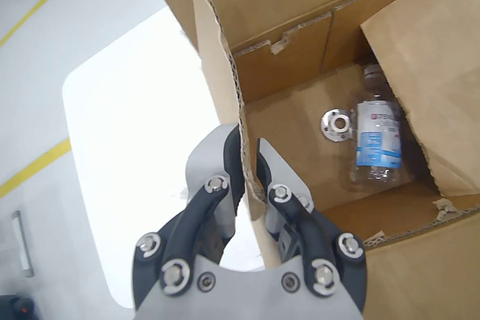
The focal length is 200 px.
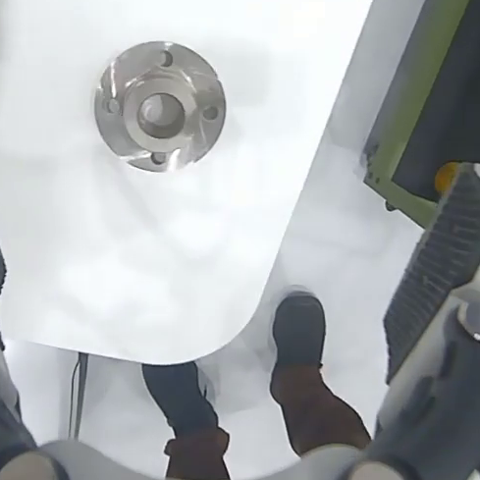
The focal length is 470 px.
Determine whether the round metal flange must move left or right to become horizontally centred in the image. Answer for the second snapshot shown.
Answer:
Right
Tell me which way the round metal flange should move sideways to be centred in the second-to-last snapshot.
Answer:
Left
